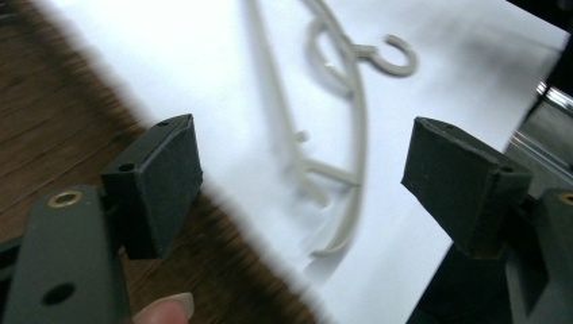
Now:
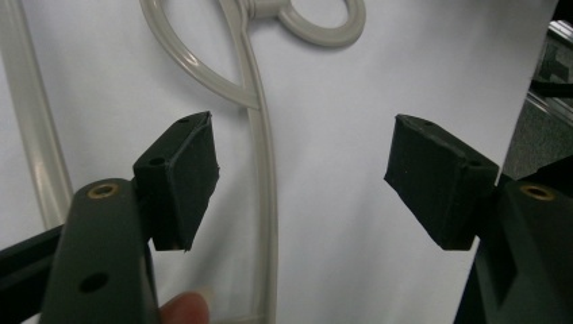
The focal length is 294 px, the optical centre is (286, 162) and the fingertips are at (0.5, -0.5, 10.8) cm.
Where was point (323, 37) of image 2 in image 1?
[394, 69]
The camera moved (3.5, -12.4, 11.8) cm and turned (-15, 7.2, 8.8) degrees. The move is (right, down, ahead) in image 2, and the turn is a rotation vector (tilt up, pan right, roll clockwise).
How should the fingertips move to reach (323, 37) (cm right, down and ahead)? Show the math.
In image 1: (394, 69)
Lens distortion: small
Corrected for the turn = (394, 69) rotated by (15, -7.2, -8.8) degrees = (342, -35)
Disparity in y = -35 − 37 = -72 px
Pixels from centre = -35 − 162 = -197 px
Depth = (focal length × move down − pixels from centre × move ahead) / disparity = (294 × (-12.4) − (-197) × 11.8) / (-72) = (-3645.6 − (-2324.6)) / (-72) = -1321 / (-72) = 18.3 cm
Right of the camera = (x − centre x) × depth / focal length = (323 − 286) × 18.3 / 294 = 2.3 cm
Down from the camera = (y − centre y) × depth / focal length = (37 − 162) × 18.3 / 294 = -7.8 cm
Offset = (right, down, depth) − fingertips = (2.3, -7.8, 18.3) − (0.5, -0.5, 10.8) = (1.8, -7.3, 7.5) cm
Between the fingers? no
